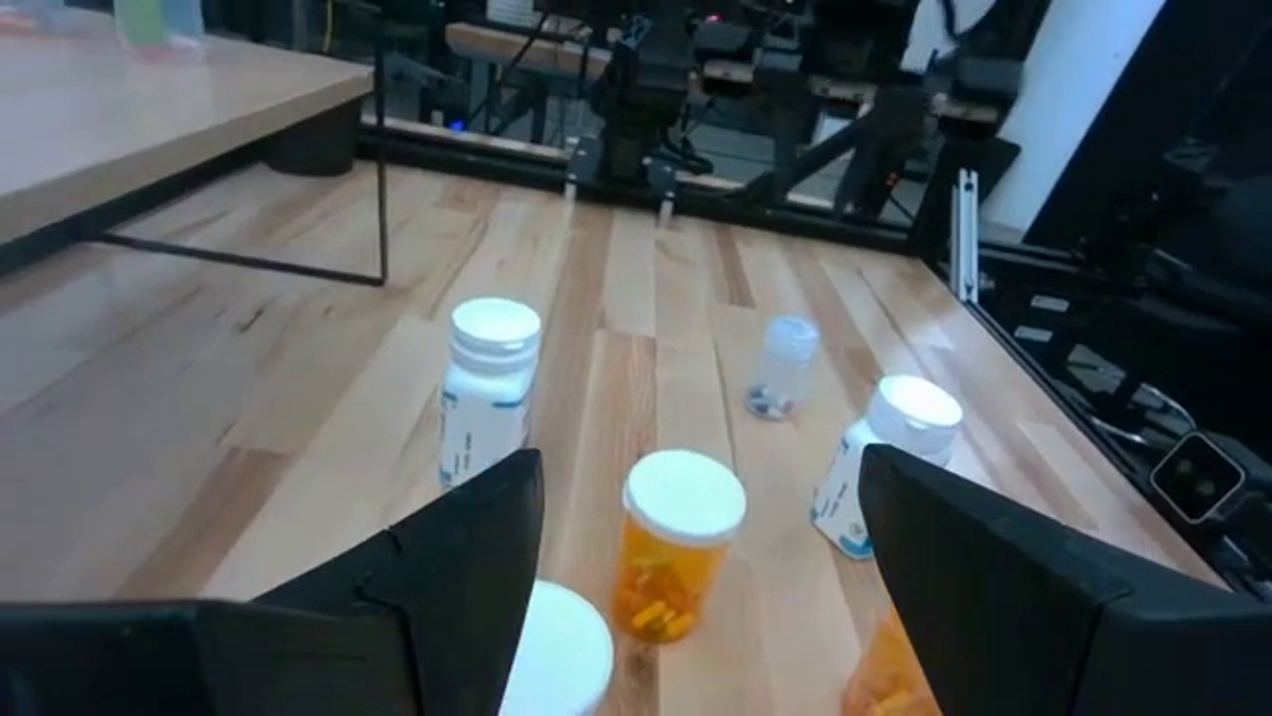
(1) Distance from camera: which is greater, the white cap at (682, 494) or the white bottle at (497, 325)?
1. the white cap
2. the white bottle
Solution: 2
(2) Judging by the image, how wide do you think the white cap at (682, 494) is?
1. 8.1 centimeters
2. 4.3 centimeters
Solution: 2
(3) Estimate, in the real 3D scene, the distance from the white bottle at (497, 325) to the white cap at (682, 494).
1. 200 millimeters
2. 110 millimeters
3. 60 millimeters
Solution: 2
